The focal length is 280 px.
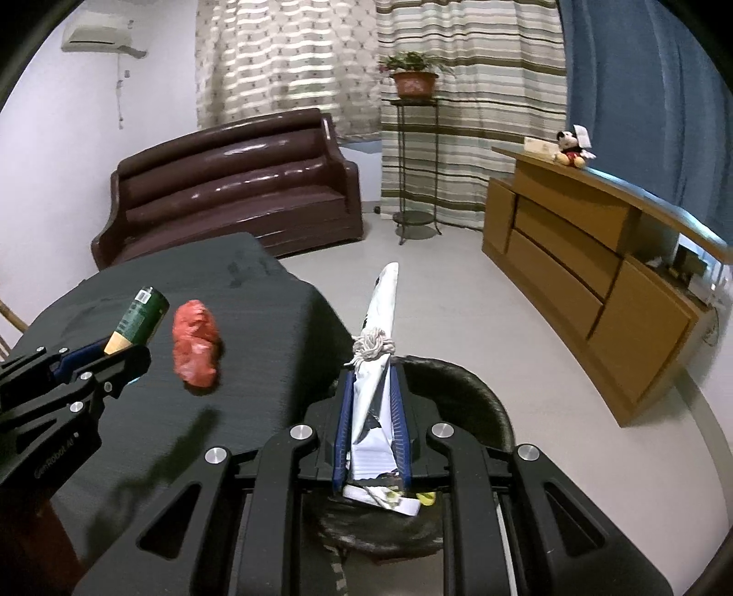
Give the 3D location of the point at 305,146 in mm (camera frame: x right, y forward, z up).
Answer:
(-495, 1816, 1213)

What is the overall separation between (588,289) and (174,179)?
250.3cm

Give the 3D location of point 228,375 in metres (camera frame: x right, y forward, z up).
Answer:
(-0.118, 0.206, -0.056)

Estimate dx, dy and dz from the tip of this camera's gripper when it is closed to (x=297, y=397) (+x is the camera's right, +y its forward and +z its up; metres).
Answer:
(-0.058, 0.075, -0.032)

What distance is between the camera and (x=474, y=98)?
4.432ft

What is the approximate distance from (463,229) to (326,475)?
2101mm

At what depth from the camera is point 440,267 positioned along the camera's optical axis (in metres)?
1.509

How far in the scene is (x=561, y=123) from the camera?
112.2 cm

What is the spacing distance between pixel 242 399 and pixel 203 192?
2.017 m

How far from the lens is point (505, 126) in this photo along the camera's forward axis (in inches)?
52.61

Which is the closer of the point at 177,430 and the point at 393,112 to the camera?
the point at 177,430

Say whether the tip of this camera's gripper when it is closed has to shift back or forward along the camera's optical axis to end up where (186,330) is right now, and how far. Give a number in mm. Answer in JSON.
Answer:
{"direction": "forward", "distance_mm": 72}

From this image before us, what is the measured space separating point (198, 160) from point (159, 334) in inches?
79.17

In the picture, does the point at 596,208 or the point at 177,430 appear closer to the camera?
the point at 177,430

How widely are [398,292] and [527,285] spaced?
0.640 metres

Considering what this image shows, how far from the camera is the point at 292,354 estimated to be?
0.741 ft

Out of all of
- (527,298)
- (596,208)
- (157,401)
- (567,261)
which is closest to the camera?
(157,401)

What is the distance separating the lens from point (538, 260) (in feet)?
3.530

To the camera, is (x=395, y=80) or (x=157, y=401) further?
(x=395, y=80)

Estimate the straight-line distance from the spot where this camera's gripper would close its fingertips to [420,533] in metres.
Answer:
0.182

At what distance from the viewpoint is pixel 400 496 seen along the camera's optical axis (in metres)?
0.266

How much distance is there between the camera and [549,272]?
101.2 cm

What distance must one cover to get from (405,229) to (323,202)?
1.925 feet

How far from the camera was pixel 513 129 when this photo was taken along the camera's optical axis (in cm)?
131.9

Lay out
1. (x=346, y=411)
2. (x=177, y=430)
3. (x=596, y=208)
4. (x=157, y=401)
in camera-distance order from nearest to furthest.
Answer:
1. (x=346, y=411)
2. (x=177, y=430)
3. (x=157, y=401)
4. (x=596, y=208)

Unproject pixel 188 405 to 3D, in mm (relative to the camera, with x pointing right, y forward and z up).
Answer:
(-147, 181, -78)

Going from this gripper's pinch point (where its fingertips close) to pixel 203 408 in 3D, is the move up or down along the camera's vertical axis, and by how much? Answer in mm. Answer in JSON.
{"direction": "down", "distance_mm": 41}
